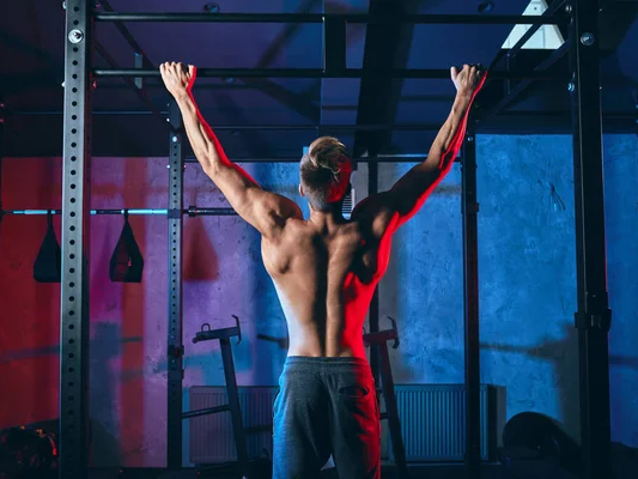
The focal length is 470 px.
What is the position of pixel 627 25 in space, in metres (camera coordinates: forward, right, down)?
(2.95, 1.91, -1.32)

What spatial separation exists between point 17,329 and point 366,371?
4.41m

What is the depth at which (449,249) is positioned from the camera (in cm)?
483

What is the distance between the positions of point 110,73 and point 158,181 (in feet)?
10.3

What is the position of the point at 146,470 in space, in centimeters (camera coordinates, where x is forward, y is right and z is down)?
(471, -172, 230)

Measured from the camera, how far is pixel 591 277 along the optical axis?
6.12 feet

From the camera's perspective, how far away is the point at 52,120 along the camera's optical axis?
3928 mm

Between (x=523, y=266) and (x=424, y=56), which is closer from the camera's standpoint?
(x=424, y=56)

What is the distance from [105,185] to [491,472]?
4.68 metres

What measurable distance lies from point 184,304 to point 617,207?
14.8ft

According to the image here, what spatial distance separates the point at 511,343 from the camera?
15.6 feet

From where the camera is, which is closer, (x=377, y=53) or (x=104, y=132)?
(x=377, y=53)

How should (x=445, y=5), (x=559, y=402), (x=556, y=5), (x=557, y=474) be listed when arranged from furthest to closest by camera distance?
(x=559, y=402) → (x=557, y=474) → (x=445, y=5) → (x=556, y=5)

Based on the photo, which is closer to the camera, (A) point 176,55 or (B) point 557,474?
(A) point 176,55

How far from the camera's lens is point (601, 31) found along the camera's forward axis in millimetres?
3038

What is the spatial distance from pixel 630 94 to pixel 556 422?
10.1 feet

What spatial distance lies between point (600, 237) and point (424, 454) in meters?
3.33

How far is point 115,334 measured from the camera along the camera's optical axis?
4.83m

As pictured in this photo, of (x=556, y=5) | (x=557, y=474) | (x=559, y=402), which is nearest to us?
(x=556, y=5)

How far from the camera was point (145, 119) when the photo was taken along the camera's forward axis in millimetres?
3966

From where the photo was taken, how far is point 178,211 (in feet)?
11.2

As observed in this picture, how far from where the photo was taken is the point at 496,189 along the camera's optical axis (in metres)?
4.85

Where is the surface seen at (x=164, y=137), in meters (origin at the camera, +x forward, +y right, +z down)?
(4.35, -1.42, -0.94)
